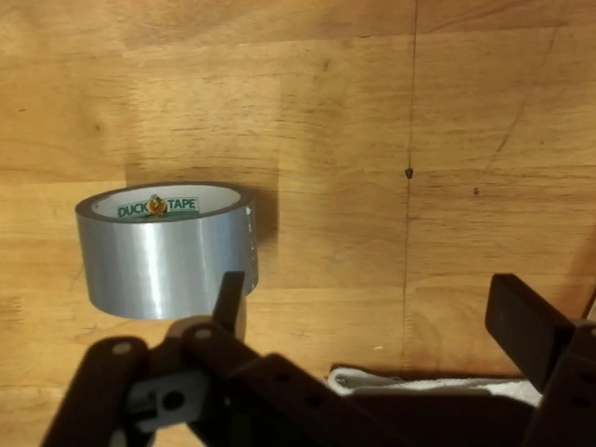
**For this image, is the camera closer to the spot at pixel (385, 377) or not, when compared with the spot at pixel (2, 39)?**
no

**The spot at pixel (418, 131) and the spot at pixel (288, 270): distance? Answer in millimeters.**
119

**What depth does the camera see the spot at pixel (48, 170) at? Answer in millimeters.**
283

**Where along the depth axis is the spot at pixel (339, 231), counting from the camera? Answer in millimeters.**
291

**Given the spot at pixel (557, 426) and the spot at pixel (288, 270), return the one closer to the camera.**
spot at pixel (557, 426)

